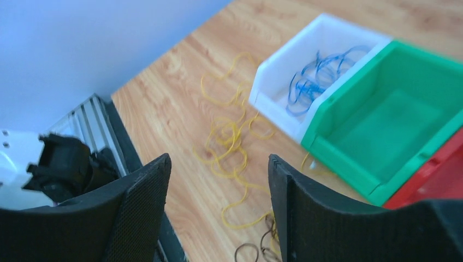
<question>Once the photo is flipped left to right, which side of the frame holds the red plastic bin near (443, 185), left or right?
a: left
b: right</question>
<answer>a</answer>
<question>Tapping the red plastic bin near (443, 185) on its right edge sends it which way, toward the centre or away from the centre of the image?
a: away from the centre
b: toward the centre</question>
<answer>b</answer>
